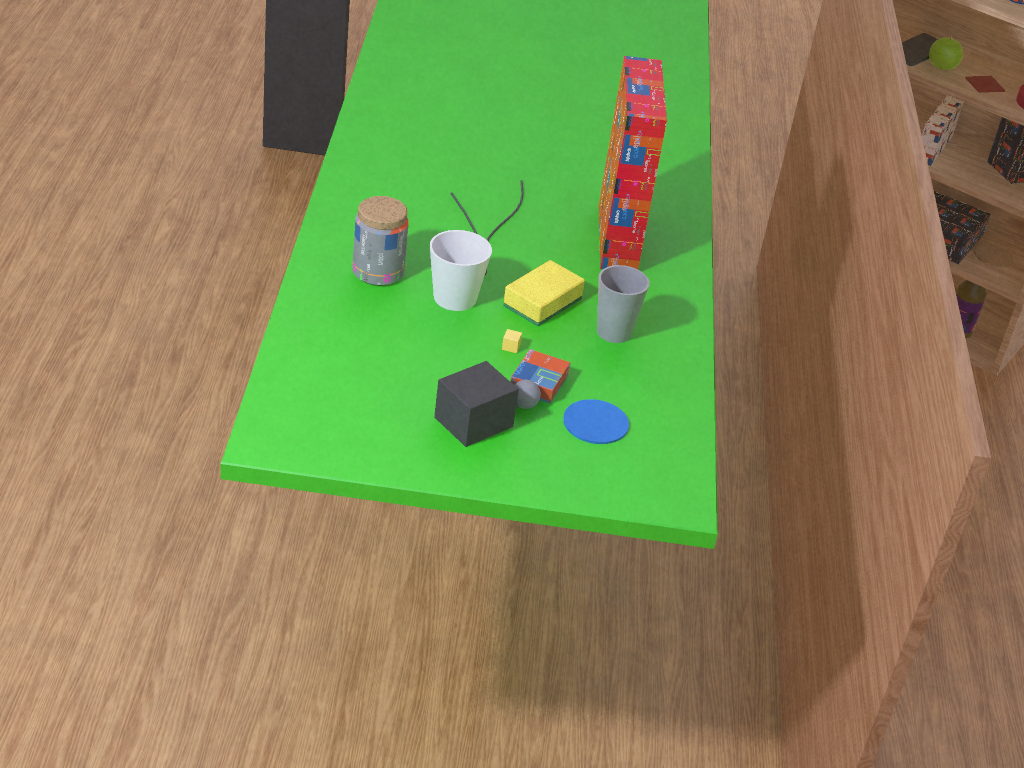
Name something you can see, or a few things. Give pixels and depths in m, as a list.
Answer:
- cup (619, 301): 2.377 m
- jar (380, 240): 2.421 m

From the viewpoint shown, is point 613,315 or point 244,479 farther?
point 613,315

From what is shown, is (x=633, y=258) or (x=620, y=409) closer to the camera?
(x=620, y=409)

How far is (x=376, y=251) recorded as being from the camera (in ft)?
7.98

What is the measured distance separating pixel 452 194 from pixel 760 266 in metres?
1.54

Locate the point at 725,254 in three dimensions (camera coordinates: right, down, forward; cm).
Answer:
(53.0, -32.2, 416.1)

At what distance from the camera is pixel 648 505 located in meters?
2.17

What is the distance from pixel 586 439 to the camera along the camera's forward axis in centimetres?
225.1

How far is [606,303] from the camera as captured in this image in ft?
7.85

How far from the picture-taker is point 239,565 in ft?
10.31

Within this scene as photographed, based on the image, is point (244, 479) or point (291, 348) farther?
point (291, 348)

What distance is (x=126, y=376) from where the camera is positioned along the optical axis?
11.596 ft

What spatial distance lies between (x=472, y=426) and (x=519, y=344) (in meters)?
0.23

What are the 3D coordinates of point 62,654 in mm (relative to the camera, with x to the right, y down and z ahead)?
(-785, 473, 2928)

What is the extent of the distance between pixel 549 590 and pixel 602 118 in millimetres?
896

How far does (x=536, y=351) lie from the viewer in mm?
2357

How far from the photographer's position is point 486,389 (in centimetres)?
220.9

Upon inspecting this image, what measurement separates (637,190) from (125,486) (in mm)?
1320
